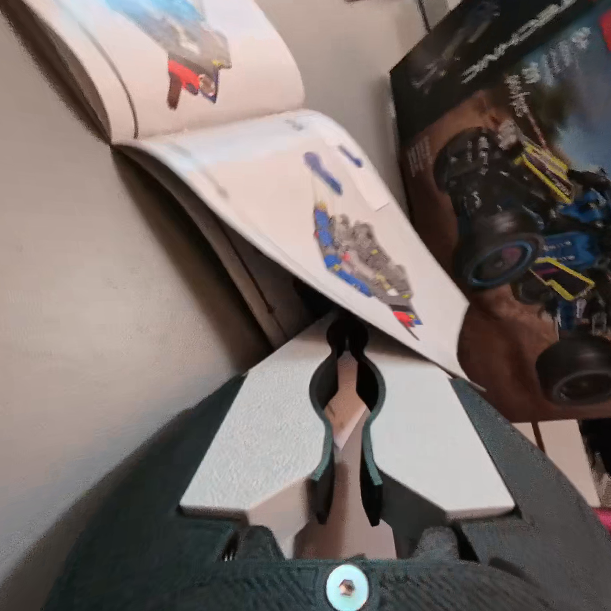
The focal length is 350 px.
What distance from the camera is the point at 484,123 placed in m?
0.204

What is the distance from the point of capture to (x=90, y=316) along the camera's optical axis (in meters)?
0.102

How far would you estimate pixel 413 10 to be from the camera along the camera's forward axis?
0.355 m

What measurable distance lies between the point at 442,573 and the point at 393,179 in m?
0.233

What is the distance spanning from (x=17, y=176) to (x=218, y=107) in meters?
0.072

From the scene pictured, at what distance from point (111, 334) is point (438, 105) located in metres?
0.230

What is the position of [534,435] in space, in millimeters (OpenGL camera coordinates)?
(216, -122, -294)

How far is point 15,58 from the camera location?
4.44 inches

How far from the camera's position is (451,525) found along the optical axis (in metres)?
0.055

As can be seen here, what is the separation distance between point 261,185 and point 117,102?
0.046m

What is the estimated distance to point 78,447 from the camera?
0.297 ft

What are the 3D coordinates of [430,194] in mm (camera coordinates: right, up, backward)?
(83, 69, -227)

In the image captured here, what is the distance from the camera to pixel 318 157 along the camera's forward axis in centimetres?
15.6

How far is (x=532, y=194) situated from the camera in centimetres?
18.0

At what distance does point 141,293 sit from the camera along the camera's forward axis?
0.113 metres

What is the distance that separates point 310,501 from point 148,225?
9.6 cm

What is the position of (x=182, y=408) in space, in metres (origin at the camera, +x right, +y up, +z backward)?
(-0.036, -0.032, -0.109)
